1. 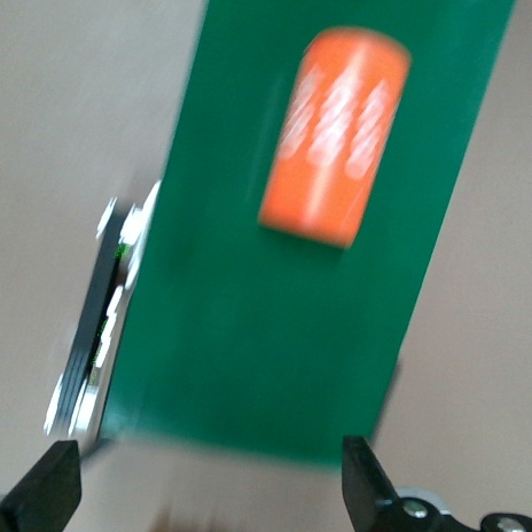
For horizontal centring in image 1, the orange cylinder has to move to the left.
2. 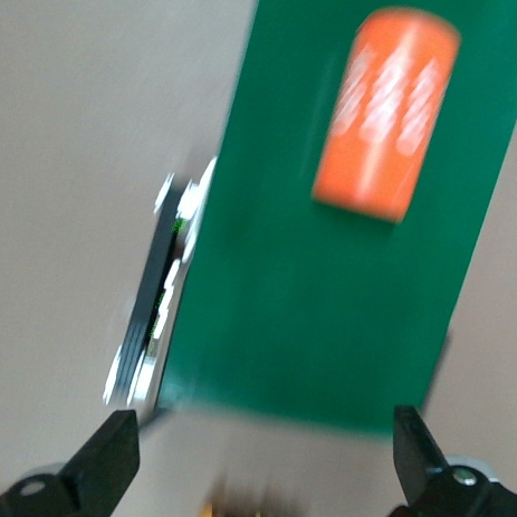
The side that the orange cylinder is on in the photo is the right.
